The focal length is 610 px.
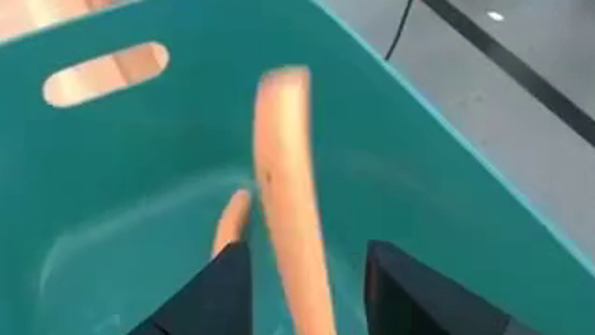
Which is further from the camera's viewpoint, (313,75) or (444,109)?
(444,109)

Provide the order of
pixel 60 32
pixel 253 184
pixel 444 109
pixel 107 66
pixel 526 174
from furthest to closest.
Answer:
pixel 444 109 > pixel 526 174 > pixel 107 66 > pixel 253 184 > pixel 60 32

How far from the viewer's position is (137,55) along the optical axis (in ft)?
1.424

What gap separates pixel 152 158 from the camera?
32.5 centimetres

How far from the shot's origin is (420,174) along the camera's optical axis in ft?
0.782

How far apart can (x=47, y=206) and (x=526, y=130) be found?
56.47 inches

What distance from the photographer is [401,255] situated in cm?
10.2

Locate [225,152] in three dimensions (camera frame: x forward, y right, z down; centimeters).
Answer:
(34.5, -4.1, -0.9)

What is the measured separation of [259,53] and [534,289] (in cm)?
16.7

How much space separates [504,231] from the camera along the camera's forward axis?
20.6cm

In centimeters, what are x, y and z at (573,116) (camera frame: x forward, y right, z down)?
(158.3, 69.4, -12.9)

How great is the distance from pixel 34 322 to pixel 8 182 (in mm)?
69

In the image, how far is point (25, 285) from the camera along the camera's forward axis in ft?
0.966

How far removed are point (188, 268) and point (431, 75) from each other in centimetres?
146.3

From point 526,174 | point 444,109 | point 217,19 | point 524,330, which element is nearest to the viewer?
point 524,330

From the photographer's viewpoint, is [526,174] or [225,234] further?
[526,174]

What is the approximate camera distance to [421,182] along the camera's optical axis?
23.9 cm

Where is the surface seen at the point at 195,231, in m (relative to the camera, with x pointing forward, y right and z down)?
(0.327, -0.056, 0.034)

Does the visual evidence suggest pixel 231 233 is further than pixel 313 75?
Yes

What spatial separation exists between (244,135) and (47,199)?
109mm

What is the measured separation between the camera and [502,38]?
1.787 m

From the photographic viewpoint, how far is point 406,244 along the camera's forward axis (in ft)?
0.860

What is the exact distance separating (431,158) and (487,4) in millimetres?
1817
